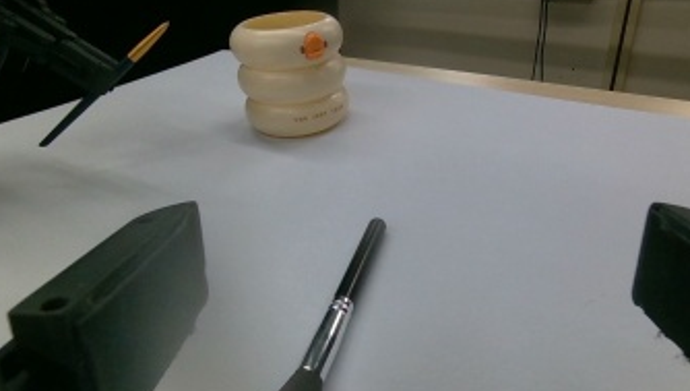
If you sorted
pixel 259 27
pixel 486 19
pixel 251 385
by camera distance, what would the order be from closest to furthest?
1. pixel 251 385
2. pixel 259 27
3. pixel 486 19

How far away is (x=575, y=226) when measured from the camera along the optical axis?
0.272m

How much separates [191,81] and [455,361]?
1.756ft

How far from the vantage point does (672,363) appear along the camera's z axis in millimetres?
186

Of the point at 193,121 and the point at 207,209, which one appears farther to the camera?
the point at 193,121

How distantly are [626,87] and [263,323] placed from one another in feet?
4.958

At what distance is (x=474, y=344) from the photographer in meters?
0.209

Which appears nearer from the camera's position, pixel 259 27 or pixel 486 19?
pixel 259 27

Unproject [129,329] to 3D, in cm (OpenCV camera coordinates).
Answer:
(-3.1, 1.9, 6.7)

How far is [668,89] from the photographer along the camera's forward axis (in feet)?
4.211

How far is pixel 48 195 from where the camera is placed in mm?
381

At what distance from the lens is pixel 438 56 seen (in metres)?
1.648

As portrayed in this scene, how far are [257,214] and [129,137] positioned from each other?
222 mm

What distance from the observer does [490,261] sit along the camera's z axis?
10.02 inches

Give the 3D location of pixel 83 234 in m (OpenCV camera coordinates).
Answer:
(-0.181, 0.027, 0.326)

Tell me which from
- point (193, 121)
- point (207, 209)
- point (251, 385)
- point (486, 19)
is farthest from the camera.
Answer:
point (486, 19)

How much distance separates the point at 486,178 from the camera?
0.330 meters

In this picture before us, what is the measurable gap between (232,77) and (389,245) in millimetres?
419

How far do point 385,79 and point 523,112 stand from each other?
0.184m

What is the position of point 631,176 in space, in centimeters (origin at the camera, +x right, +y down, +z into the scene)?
(20.8, -1.3, 30.9)

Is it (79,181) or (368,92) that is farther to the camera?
(368,92)

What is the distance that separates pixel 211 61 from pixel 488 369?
2.074 ft

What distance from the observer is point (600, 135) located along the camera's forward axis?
1.210 ft
